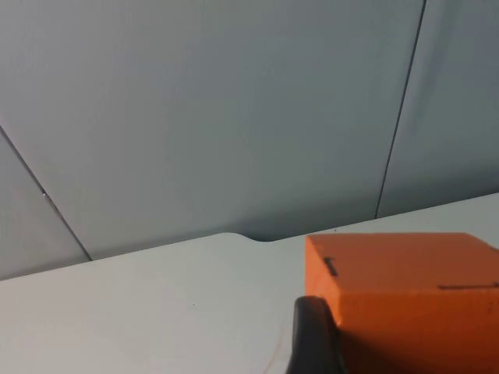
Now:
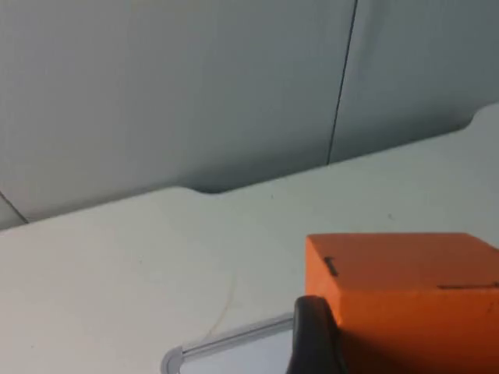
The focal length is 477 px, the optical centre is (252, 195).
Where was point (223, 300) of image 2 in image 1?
[272, 346]
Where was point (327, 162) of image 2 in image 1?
[375, 216]
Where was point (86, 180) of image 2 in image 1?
[147, 222]
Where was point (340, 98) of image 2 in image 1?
[390, 155]
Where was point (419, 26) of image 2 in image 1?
[470, 91]
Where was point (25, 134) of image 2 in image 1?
[100, 179]
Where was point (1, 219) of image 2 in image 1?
[70, 255]
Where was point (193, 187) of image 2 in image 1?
[245, 233]
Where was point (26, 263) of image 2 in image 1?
[88, 299]
